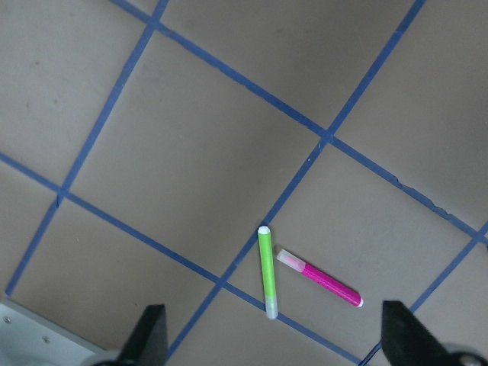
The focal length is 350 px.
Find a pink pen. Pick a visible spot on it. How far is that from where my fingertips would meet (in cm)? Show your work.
Where the fingertips would meet: pixel (271, 310), depth ≈ 16.0 cm
Pink pen: pixel (307, 270), depth ≈ 46.2 cm
Forward = object depth - fingertip depth = 46.2 - 16.0 = 30.2 cm
Right of the fingertips ≈ 6.9 cm
Down from the fingertips ≈ 5.6 cm
Total distance = √(forward² + right² + down²) = √(30.2² + 6.9² + 5.6²) = 31.5 cm
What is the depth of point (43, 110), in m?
0.424
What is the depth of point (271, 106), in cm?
41.5
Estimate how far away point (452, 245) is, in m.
0.455
